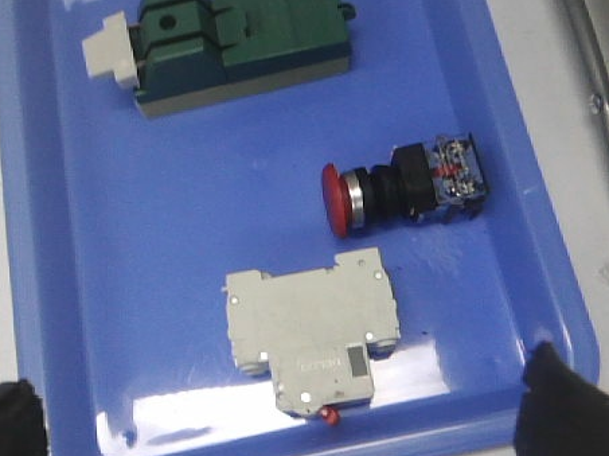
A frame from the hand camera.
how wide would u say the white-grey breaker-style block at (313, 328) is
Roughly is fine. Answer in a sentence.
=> The breadth of the white-grey breaker-style block at (313, 328) is about 8 cm.
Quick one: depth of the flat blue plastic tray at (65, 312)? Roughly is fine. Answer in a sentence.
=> Seen from the camera, the flat blue plastic tray at (65, 312) lies at a depth of 34 cm.
